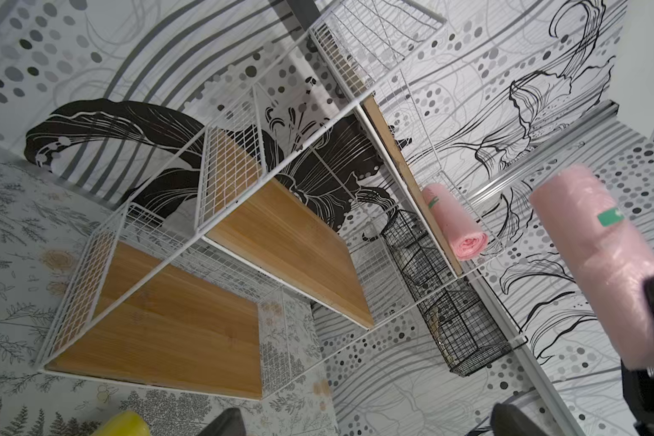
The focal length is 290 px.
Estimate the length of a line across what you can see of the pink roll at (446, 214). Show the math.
Actual size ≈ 12.9 cm
Opposite edges: (425, 187), (478, 254)
Size in the image = √((478 - 425)² + (254 - 187)²) = 85 px
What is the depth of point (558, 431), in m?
0.53
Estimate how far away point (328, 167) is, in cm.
59.4
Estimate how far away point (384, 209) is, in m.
0.74
